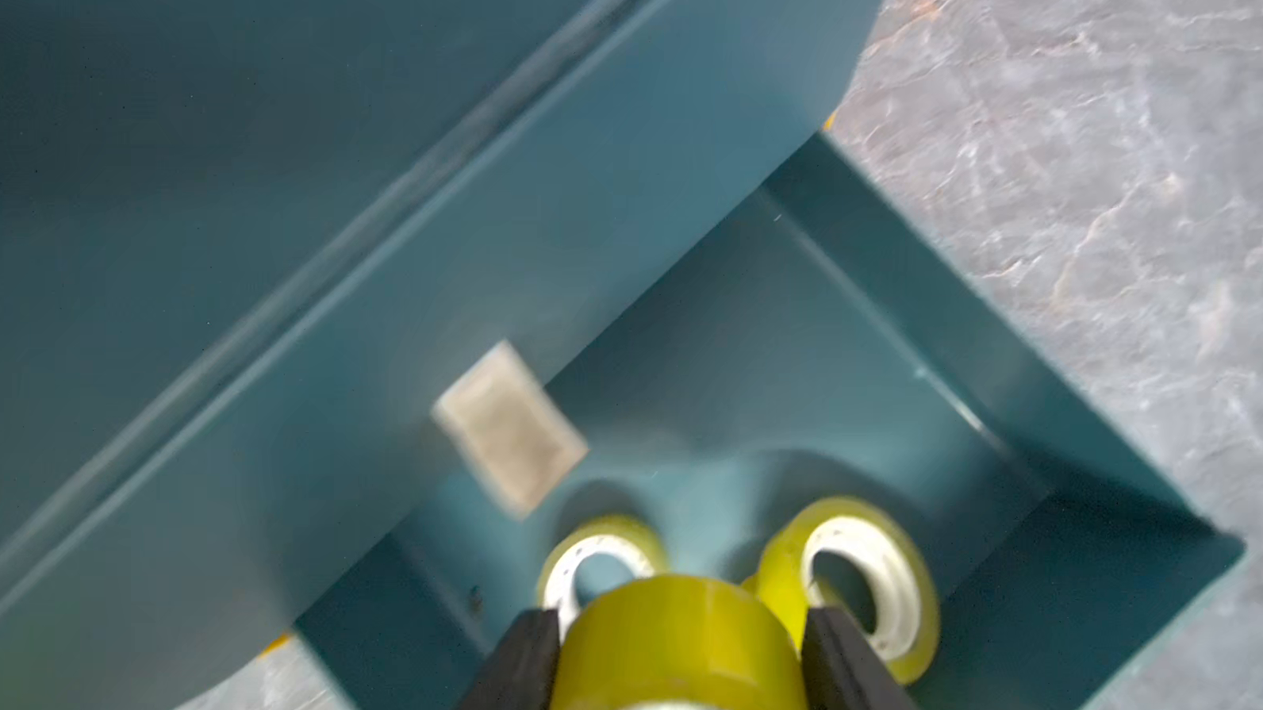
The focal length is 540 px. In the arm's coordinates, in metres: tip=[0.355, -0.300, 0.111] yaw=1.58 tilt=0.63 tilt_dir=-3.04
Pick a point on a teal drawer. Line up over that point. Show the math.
Teal drawer: at (974, 393)
Going straight down, the gripper lands at: (671, 636)
Gap right in the image ~ 0.095 m
Gap up in the image ~ 0.044 m
Image right, in the arm's axes = (cos(yaw), sin(yaw)) = (cos(1.58), sin(1.58)) = (-0.009, 1.000)
Image up, in the arm's axes = (-sin(yaw), cos(yaw)) = (-1.000, -0.009)
Move = gap right * image right + gap up * image up = 0.095 * (-0.009, 1.000) + 0.044 * (-1.000, -0.009) = (-0.045, 0.095) m
New position = tip + move = (0.355, -0.300) + (-0.045, 0.095) = (0.310, -0.205) m
Length of the move = sqrt((-0.045)**2 + 0.095**2) = 0.105 m
Lined up before moving (within 0.02 m)? 0.105 >= 0.02, so no
